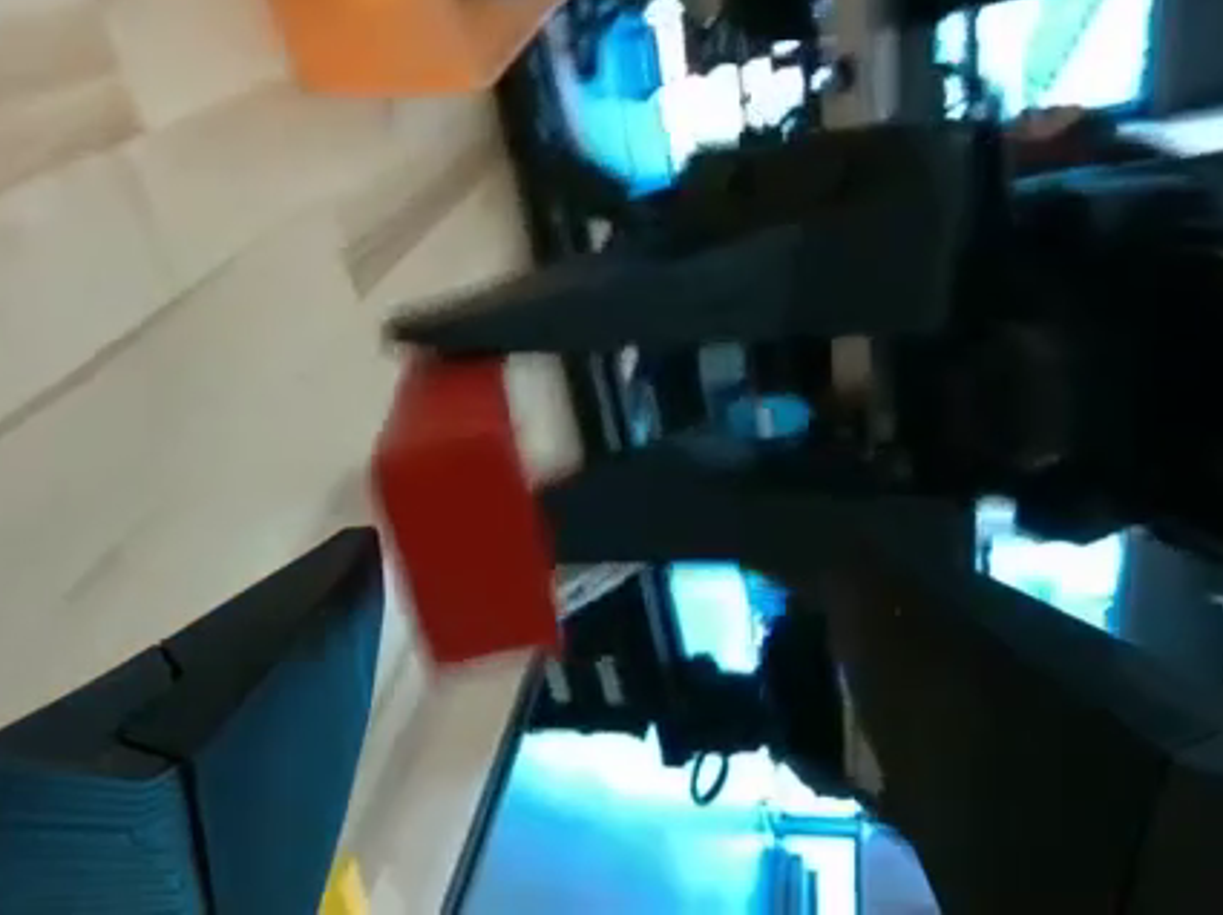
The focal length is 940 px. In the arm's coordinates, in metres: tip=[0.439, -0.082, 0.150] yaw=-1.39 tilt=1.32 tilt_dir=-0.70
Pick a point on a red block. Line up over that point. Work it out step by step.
Red block: at (456, 496)
Going straight down, the gripper lands at: (465, 576)
Offset right in the image ≈ -0.002 m
Offset up in the image ≈ 0.010 m
Image right, in the arm's axes = (cos(yaw), sin(yaw)) = (cos(-1.39), sin(-1.39)) = (0.180, -0.984)
Image up, in the arm's axes = (-sin(yaw), cos(yaw)) = (0.984, 0.180)
Move = offset right × image right + offset up × image up = -0.002 × (0.180, -0.984) + 0.010 × (0.984, 0.180) = (0.009, 0.004) m
New position = tip + move = (0.439, -0.082) + (0.009, 0.004) = (0.448, -0.078) m
Distance to move = √(0.009² + 0.004²) = 0.010 m
Lined up before the move (within 0.02 m)? 0.010 < 0.02, so yes
